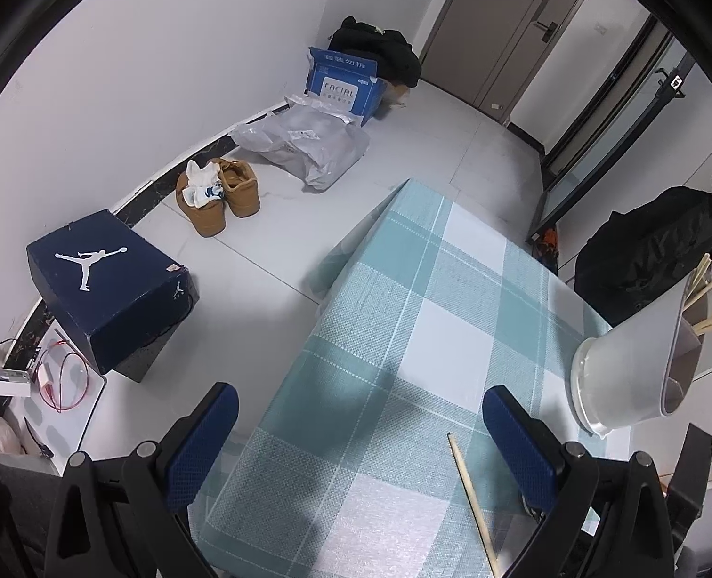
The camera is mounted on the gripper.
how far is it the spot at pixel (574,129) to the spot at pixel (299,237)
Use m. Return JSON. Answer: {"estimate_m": 2.042}
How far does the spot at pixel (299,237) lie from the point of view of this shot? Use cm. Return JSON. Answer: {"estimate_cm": 76.3}
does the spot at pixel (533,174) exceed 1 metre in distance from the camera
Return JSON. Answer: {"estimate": true}
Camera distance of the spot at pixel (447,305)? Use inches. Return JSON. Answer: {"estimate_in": 9.2}
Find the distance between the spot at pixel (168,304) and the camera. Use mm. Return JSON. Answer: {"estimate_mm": 476}
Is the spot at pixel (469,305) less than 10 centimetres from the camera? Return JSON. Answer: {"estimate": false}
